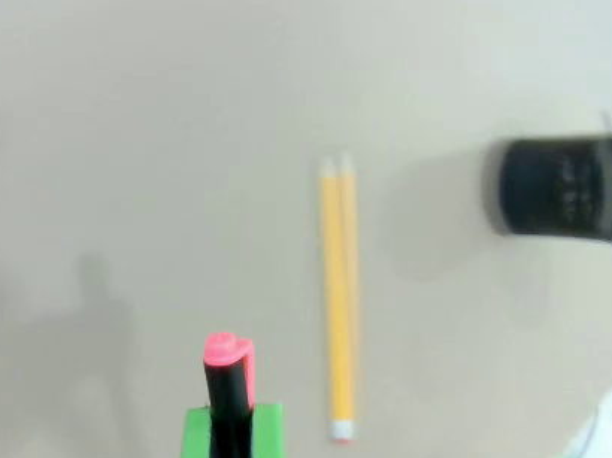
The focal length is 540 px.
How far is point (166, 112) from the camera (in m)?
0.26
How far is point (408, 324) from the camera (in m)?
0.36
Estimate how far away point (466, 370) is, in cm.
39.8
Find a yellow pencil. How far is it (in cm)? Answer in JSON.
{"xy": [329, 184], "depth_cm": 31.2}
